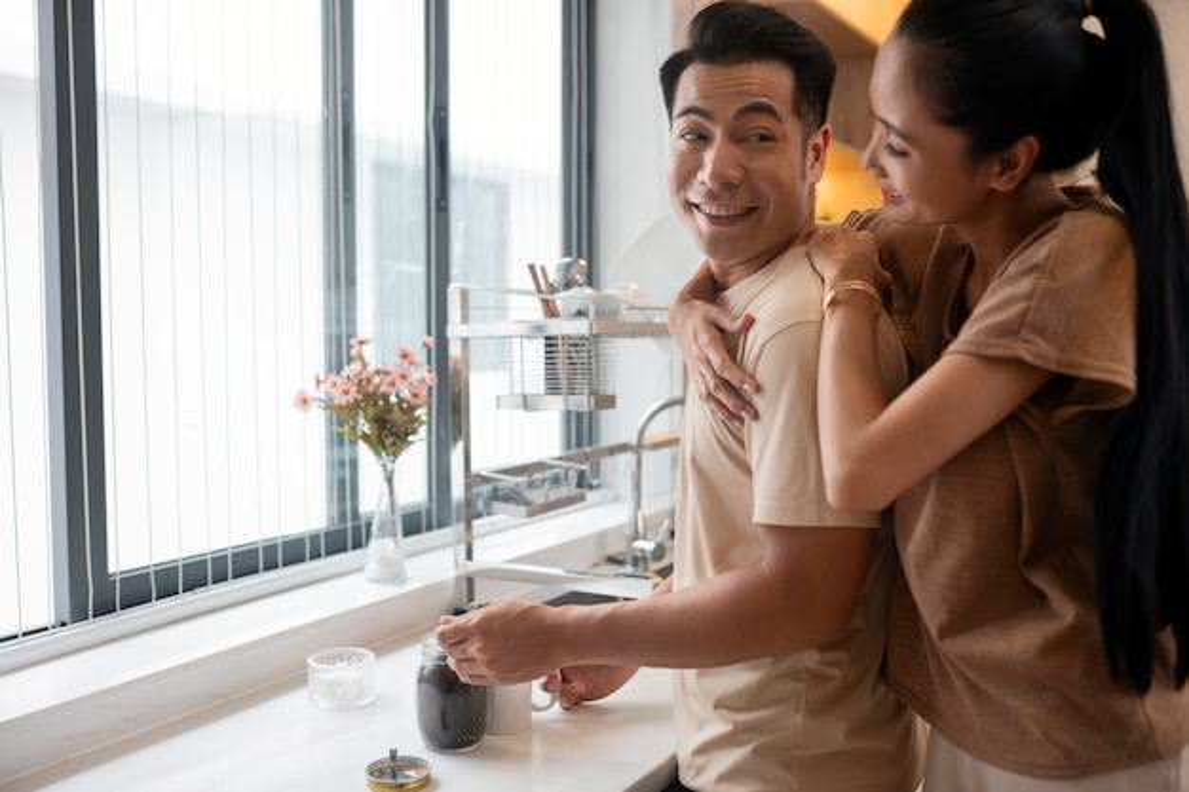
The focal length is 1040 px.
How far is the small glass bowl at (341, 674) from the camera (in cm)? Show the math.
Edge pixels: (307, 678), (375, 678)
Real size: about 9.8 cm
Size in pixels = 375 - 307 = 68 px
Depth = focal length * real size / size in pixels = 1040 * 9.8 / 68 = 149.9 cm
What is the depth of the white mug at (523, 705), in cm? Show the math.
Edge pixels: (488, 703), (557, 703)
Real size: about 9.1 cm
Size in pixels = 557 - 488 = 69 px
Depth = focal length * real size / size in pixels = 1040 * 9.1 / 69 = 137.2 cm
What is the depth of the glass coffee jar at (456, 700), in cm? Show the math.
Edge pixels: (433, 635), (432, 750)
Real size: about 14.6 cm
Size in pixels = sqrt((433 - 432)^2 + (750 - 635)^2) = 115 px
Depth = focal length * real size / size in pixels = 1040 * 14.6 / 115 = 132.0 cm
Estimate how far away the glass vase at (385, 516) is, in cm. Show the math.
Edge pixels: (383, 464), (391, 585)
Real size: about 22.7 cm
Size in pixels = sqrt((391 - 383)^2 + (585 - 464)^2) = 121 px
Depth = focal length * real size / size in pixels = 1040 * 22.7 / 121 = 195.1 cm
